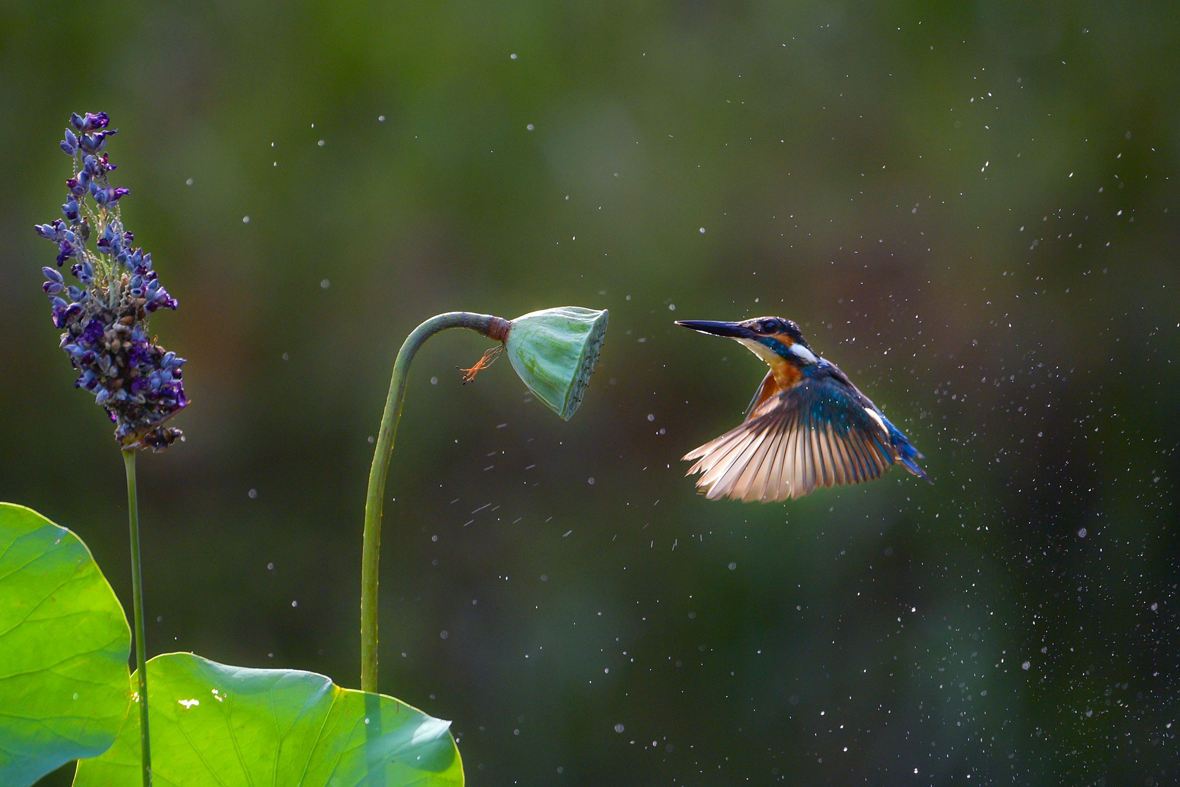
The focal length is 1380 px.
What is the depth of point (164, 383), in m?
0.46
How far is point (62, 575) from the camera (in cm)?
52.4
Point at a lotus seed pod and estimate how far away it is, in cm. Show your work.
Location: (557, 353)
Opposite edges: (549, 406), (565, 306)
Apparent size = √((565 − 549)² + (406 − 306)²) = 101 px
Actual size ≈ 4.0 cm
Distance = focal length × actual size ÷ apparent size = 1380 × 4.0 ÷ 101 = 54.7 cm
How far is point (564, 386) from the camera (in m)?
0.54
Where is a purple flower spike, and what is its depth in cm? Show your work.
Location: (111, 299)
Opposite edges: (71, 117), (144, 447)
Apparent size = √((144 − 71)² + (447 − 117)²) = 338 px
Actual size ≈ 11.2 cm
Distance = focal length × actual size ÷ apparent size = 1380 × 11.2 ÷ 338 = 45.7 cm
